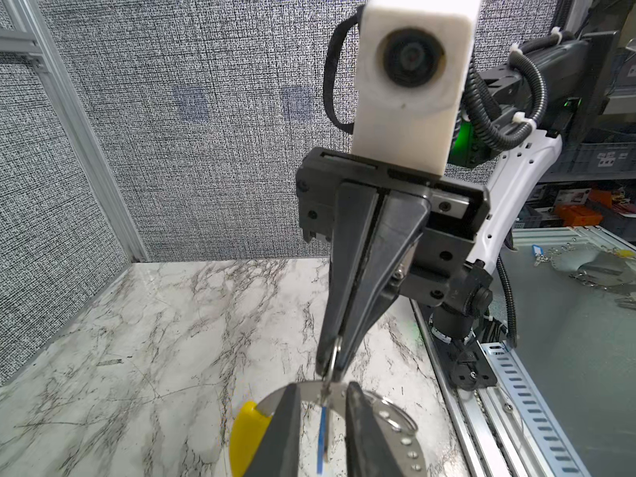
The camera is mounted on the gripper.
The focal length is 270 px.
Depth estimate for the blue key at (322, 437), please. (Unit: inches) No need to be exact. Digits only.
4
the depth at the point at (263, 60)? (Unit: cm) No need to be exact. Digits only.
55
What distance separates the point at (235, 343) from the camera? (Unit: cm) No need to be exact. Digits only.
49
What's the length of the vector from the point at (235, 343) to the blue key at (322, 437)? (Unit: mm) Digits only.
419
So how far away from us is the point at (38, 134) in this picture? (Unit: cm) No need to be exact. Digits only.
55
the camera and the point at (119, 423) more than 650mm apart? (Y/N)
N
